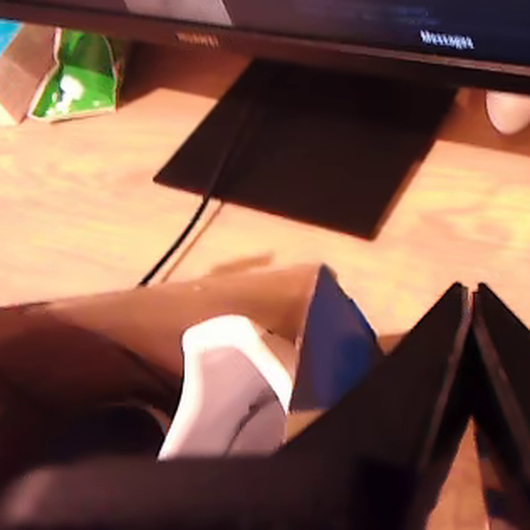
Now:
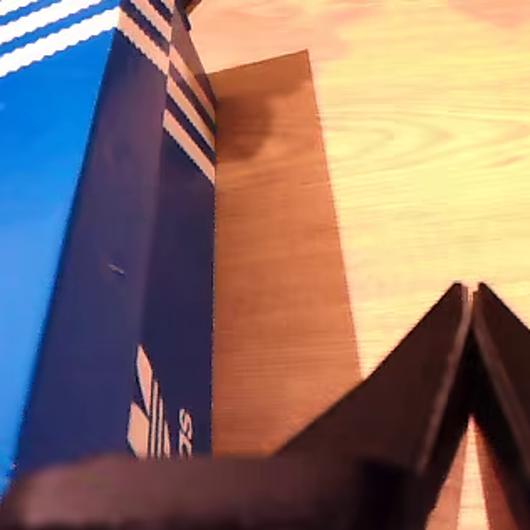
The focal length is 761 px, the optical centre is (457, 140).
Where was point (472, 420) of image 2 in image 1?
on the gripper
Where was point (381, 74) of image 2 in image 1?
out of view
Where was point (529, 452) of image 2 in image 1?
on the gripper
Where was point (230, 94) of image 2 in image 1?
hidden
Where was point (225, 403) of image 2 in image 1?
out of view
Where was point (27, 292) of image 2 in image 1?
out of view
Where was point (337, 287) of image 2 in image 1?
out of view
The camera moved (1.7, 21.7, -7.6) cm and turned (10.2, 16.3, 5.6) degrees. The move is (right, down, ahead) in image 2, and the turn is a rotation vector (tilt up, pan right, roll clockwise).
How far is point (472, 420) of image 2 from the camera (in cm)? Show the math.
In image 1: it moves with the camera, so can't triangulate
Depth by eye: about 11.9 cm
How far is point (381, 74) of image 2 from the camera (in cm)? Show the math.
In image 1: out of view, so can't triangulate
Depth by eye: about 41.3 cm
